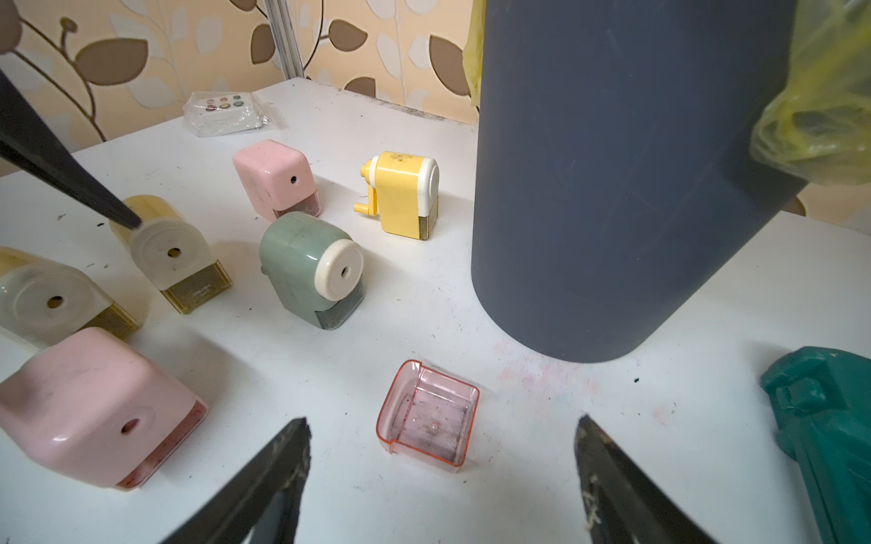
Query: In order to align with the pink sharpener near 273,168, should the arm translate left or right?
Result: left
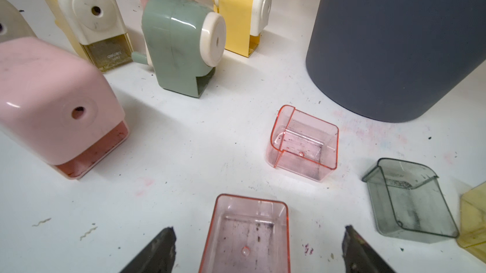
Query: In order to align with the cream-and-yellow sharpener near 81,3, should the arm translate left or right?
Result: left
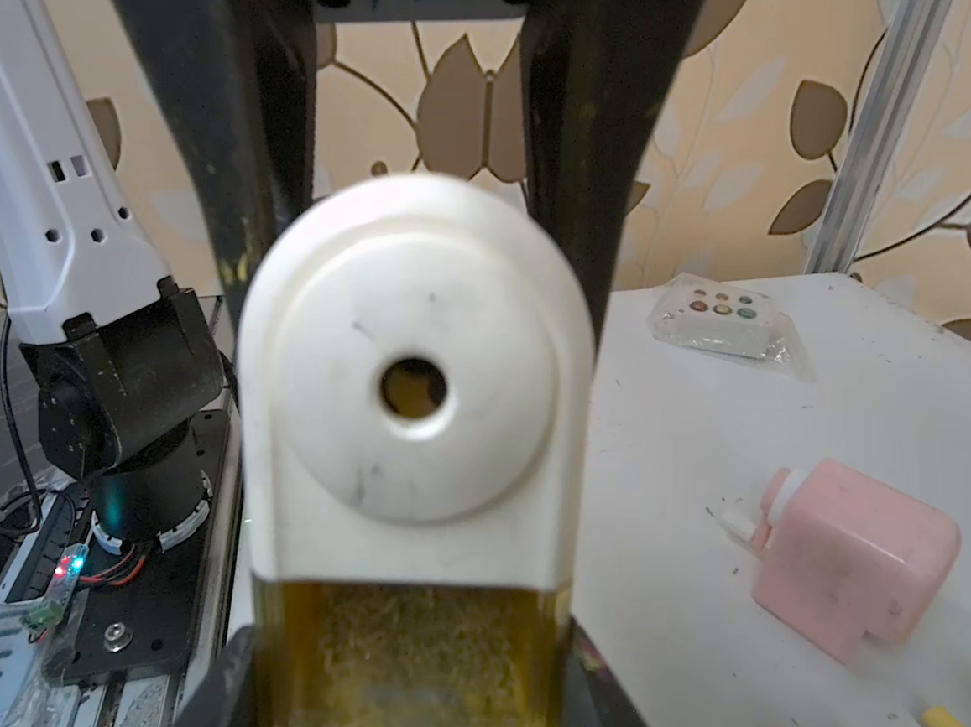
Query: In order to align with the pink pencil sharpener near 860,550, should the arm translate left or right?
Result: right
